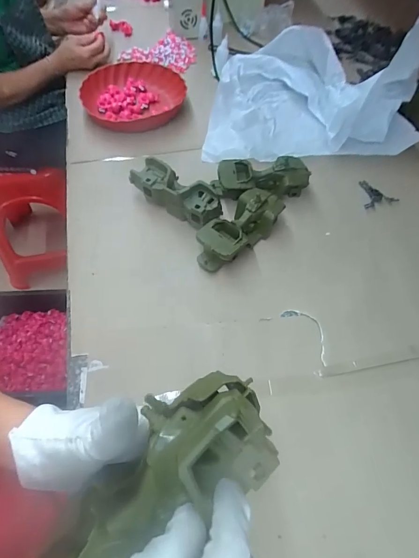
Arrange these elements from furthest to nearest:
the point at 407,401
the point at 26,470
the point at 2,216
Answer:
the point at 2,216 > the point at 407,401 > the point at 26,470

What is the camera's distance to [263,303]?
1.974 feet

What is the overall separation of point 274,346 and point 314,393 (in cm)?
9.0

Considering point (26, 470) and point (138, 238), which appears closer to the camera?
point (26, 470)

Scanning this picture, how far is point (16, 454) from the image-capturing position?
25.7 centimetres

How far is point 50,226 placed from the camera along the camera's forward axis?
5.361 feet

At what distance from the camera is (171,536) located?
0.666 ft

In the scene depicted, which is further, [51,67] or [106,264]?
[51,67]

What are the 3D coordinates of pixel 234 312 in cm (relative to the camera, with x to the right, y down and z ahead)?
(4.0, 5.4, 59.0)

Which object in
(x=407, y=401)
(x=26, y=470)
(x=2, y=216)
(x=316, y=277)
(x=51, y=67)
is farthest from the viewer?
(x=2, y=216)

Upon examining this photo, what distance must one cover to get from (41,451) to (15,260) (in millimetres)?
1238

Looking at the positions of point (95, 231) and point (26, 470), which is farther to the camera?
point (95, 231)

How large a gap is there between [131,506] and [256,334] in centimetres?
36.7

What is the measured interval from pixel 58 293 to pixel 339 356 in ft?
3.26

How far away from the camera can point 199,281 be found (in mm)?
630

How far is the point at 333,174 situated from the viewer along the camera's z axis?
74.2 centimetres

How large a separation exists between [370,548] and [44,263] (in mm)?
1231

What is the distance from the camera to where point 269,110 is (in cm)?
85.2

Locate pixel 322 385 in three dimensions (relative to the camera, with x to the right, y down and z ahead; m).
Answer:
(0.167, 0.157, 0.543)

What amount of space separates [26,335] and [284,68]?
108.7cm

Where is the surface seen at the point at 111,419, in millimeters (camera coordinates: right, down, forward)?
(-57, 82, 214)

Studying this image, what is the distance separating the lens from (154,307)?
611 millimetres

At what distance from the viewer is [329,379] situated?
21.34 inches
